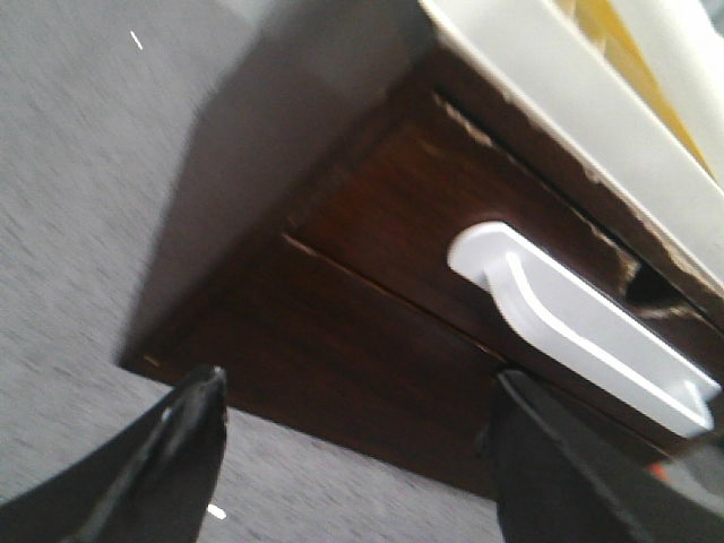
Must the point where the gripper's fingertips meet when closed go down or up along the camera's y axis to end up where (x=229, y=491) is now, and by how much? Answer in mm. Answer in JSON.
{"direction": "down", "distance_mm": 82}

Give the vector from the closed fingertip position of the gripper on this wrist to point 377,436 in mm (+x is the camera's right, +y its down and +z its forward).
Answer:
(9, 76, 209)

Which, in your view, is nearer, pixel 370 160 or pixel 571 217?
pixel 370 160

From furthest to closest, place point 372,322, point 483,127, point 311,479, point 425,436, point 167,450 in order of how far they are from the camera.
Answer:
point 425,436, point 311,479, point 372,322, point 483,127, point 167,450

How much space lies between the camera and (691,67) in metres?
0.19

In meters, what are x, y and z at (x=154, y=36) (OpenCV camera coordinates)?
(-0.177, -0.180, 0.477)

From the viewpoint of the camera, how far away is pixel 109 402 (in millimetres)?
253

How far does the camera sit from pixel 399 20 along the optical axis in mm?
203

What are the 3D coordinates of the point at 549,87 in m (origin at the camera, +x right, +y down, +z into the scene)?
(0.064, -0.056, 0.193)

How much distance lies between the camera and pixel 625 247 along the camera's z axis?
0.24m

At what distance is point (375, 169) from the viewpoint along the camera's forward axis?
7.90 inches

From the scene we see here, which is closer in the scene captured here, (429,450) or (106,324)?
(106,324)

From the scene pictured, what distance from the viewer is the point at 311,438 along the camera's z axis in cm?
32.2

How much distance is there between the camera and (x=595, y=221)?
0.23 meters

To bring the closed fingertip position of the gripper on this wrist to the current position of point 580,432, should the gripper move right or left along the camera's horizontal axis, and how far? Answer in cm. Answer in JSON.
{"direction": "right", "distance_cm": 3.5}

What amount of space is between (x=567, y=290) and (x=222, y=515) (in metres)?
0.19

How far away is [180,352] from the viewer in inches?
10.20

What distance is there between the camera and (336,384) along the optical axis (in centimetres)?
28.5

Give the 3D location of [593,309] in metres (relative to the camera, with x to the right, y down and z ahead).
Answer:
(0.106, 0.028, 0.258)

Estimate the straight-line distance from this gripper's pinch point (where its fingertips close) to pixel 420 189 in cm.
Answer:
11.0

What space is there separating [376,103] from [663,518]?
146 millimetres

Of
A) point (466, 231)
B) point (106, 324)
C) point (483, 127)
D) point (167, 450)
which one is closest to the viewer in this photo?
point (167, 450)

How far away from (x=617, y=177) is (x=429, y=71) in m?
0.10

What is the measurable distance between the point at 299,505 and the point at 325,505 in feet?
0.06

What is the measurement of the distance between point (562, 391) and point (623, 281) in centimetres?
8.6

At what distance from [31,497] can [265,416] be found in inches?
9.56

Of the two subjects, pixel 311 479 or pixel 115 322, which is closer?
pixel 115 322
